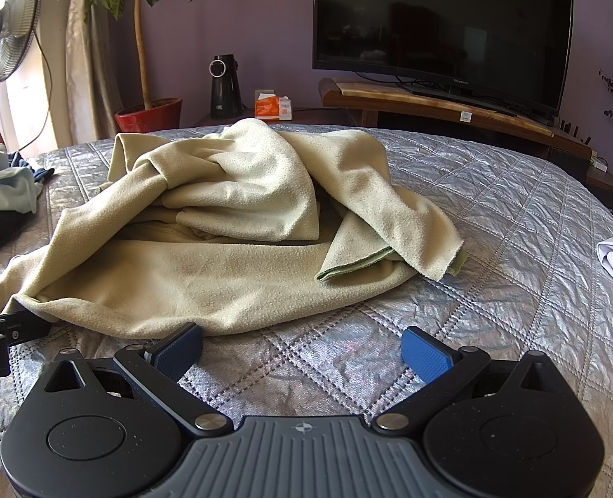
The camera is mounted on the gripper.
Prompt: For the point at column 540, row 372 and the point at column 429, row 359, whose distance to the camera is larger?
Response: the point at column 429, row 359

Prompt: Given 100 millimetres, is the point at column 216, row 210 nearer the camera than that?
Response: no

Prompt: Depth check: which is nearer the camera, the point at column 275, row 109 or the point at column 555, row 254?
Response: the point at column 555, row 254

Prompt: Checking: how far is the point at column 330, row 305 from my camera right now? No need to be exact. Say it as you would aloud.
Response: one hundred sixty-three millimetres

Prompt: What's the straight distance from the point at column 325, row 42 over to the point at column 330, row 305? No need to be exact. Say it as you would aloud.
Response: one thousand four millimetres

Prompt: Checking: how far is the point at column 325, row 42 from my camera right now? No need to be exact. Say it as you would aloud.
Response: eight hundred fifty-nine millimetres

Prompt: Between the point at column 275, row 109 and the point at column 429, row 359, how far is it? No need to be exact. Say it as you would aloud.
Response: one thousand fifty-one millimetres

